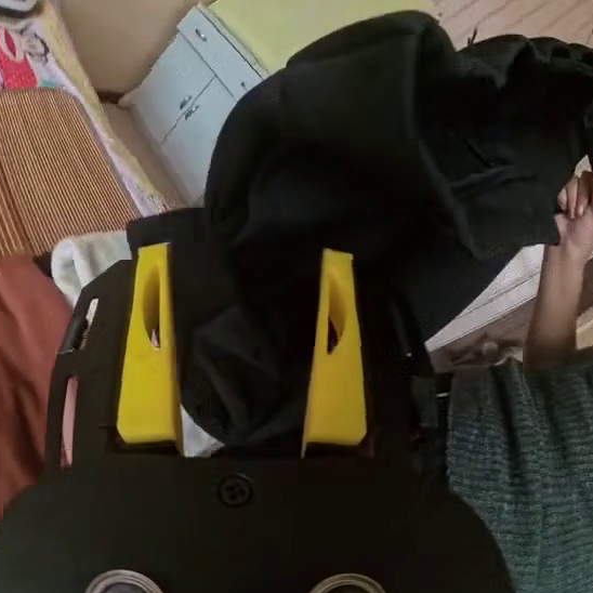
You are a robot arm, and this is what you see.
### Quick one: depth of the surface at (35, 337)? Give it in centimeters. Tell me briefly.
The distance between the lens and the surface at (35, 337) is 29.2 centimeters.

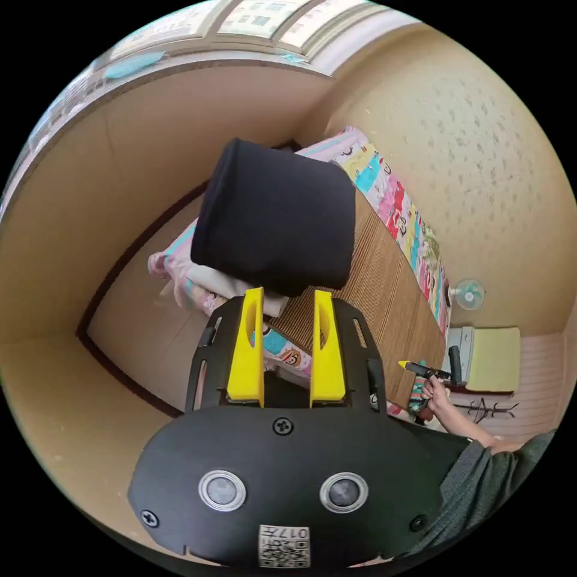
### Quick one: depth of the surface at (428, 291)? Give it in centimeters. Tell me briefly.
The distance between the lens and the surface at (428, 291) is 109.3 centimeters.

